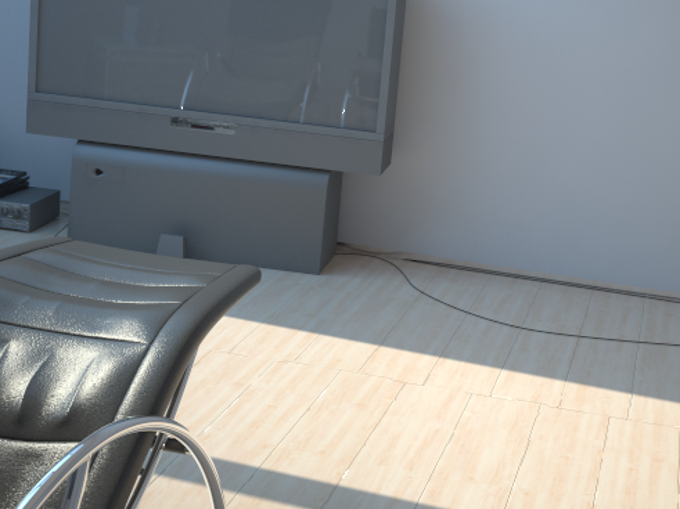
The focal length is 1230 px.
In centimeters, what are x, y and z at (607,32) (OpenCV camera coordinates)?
(124, -103, 558)

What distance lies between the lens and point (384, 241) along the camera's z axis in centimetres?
614

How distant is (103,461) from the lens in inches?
104

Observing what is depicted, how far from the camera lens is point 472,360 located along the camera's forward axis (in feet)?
15.8

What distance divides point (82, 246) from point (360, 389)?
1.35 meters

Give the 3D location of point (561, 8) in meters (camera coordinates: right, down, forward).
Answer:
(1.03, -1.15, 5.62)

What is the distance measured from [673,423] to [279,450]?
1.43 metres

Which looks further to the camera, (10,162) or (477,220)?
(10,162)

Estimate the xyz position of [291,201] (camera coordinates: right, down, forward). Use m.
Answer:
(-0.22, -0.25, 5.71)

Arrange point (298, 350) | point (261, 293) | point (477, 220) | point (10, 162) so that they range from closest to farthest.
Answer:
1. point (298, 350)
2. point (261, 293)
3. point (477, 220)
4. point (10, 162)

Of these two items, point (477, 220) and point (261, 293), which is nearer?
point (261, 293)

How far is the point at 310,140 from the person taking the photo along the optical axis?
18.6 ft

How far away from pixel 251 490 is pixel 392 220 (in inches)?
104

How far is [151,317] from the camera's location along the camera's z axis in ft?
9.57

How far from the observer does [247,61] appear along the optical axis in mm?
5635

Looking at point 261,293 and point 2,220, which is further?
point 2,220

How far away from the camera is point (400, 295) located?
5560 millimetres

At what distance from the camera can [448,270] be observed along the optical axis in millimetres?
6007

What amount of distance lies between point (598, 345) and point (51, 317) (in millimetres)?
2765

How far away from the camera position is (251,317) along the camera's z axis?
5126 mm

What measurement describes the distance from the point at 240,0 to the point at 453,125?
117 cm

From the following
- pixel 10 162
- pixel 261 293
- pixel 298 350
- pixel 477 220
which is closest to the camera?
pixel 298 350

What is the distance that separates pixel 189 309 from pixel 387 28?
280cm
